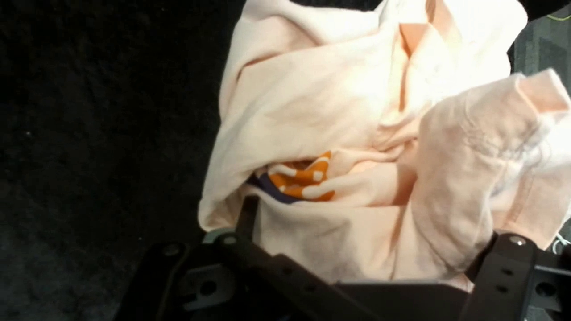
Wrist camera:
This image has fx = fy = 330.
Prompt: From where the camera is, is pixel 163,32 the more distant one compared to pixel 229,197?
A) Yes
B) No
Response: A) Yes

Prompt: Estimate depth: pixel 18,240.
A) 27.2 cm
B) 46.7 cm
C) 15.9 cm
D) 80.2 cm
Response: C) 15.9 cm

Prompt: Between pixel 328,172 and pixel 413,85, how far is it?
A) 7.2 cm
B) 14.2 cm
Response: A) 7.2 cm

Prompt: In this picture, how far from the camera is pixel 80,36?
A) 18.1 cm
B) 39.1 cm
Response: A) 18.1 cm

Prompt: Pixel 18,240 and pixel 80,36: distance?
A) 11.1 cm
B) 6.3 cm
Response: A) 11.1 cm

